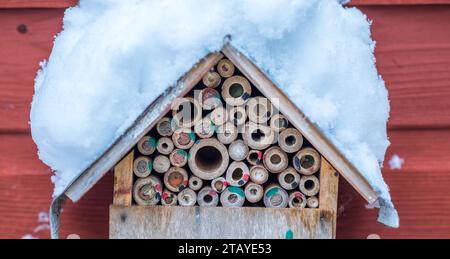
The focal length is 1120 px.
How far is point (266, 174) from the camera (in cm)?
87.6
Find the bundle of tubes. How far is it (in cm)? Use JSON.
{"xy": [225, 151], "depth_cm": 87.0}
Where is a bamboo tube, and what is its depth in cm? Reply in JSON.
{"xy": [208, 159], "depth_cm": 91.4}
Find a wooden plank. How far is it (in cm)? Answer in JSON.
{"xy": [216, 223], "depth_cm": 87.4}
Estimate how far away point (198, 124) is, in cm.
86.6
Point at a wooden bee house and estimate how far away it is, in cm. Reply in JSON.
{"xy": [222, 164], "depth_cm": 87.2}
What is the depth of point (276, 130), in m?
0.865
